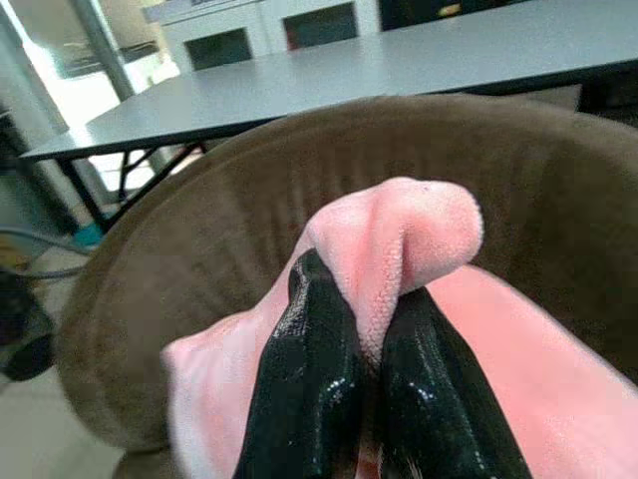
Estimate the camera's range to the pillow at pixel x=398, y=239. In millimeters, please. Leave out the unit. 68
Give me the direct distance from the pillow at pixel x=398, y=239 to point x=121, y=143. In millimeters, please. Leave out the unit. 894
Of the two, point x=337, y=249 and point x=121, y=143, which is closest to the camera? point x=337, y=249
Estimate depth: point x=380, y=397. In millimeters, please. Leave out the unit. 67
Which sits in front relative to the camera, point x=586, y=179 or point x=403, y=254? point x=403, y=254
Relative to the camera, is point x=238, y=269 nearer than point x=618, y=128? No
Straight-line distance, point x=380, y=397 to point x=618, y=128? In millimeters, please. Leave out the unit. 539
